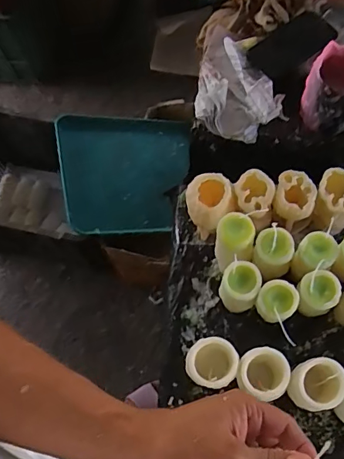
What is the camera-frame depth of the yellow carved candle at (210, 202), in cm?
68.5
